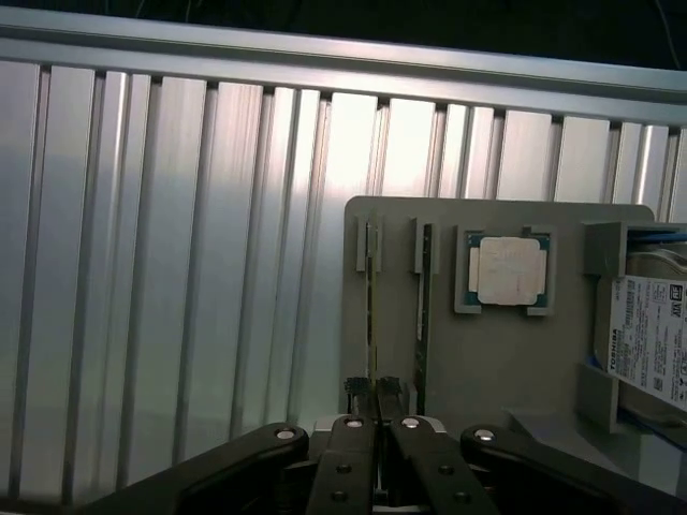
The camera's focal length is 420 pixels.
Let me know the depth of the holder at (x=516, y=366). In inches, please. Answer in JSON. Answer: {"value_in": 11.1}
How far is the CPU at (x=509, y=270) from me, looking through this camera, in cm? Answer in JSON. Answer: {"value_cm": 26.8}
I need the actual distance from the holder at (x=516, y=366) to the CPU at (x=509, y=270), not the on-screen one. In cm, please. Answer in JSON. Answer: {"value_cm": 6.6}
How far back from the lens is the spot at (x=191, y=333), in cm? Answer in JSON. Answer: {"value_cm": 29.3}
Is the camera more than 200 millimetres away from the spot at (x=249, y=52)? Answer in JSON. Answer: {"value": true}
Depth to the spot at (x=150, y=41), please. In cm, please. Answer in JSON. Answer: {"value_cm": 28.6}
